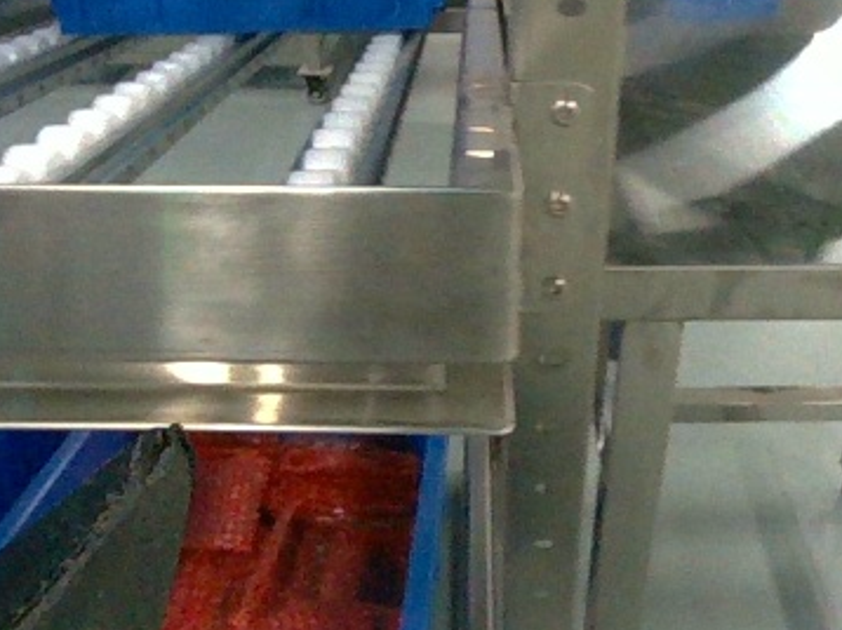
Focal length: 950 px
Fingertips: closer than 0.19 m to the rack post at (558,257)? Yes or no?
no
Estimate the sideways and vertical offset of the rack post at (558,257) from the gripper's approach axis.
right: 0.024 m and down: 0.170 m
